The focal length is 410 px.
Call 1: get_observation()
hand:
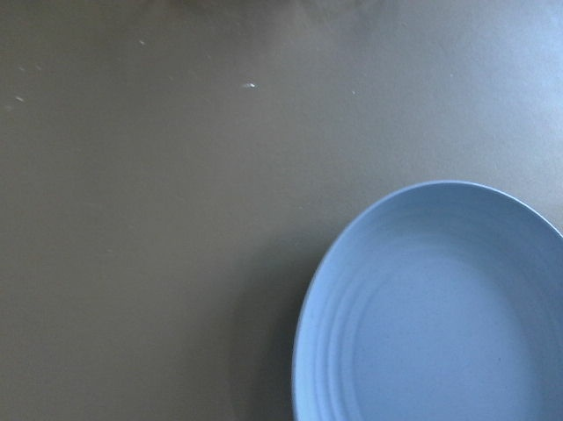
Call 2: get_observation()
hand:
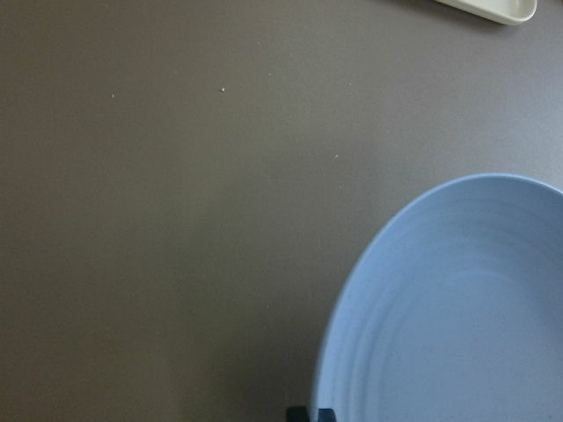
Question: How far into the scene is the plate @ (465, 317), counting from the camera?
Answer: It's about 8.5 inches away.

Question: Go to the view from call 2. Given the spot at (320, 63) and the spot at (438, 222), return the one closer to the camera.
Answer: The spot at (438, 222), by the look of it.

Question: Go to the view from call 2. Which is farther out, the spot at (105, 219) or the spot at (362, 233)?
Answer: The spot at (362, 233), by depth.

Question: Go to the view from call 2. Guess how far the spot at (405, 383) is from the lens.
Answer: 7.9 inches or so.

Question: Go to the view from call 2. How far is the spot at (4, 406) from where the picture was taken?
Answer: It's about 7.5 inches away.

